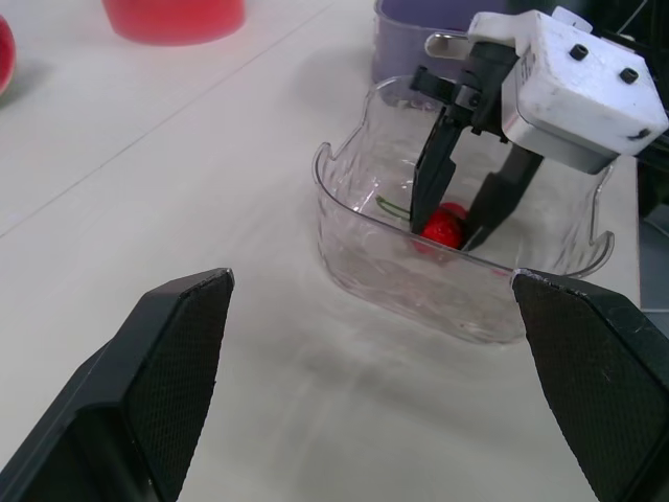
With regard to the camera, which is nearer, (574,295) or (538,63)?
(574,295)

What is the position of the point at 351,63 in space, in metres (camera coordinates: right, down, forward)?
(0.017, -0.210, 0.454)

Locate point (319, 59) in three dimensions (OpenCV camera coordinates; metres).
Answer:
(-0.019, -0.217, 0.460)

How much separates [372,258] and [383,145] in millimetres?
109

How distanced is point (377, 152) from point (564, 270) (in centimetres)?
15.7

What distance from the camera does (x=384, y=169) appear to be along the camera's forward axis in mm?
319

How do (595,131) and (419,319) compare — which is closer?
(595,131)

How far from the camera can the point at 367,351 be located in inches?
8.76

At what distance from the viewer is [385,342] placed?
0.227 metres

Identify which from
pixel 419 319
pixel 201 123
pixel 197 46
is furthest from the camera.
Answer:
pixel 197 46

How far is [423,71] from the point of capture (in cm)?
20.4

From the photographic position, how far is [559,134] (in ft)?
0.430

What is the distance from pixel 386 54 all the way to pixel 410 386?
28.8cm

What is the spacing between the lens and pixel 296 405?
0.656 ft

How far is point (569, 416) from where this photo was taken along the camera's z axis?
0.254ft

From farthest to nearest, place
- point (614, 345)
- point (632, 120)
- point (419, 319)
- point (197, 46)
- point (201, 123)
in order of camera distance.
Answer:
point (197, 46)
point (201, 123)
point (419, 319)
point (632, 120)
point (614, 345)

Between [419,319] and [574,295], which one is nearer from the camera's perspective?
[574,295]

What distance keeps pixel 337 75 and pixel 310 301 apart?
0.953 ft

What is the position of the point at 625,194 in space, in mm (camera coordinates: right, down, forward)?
(230, -47, 324)

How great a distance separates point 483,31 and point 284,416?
0.656ft

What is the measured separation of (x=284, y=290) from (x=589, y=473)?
0.622 ft

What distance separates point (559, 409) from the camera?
81 millimetres

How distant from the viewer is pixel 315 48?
47.6 centimetres
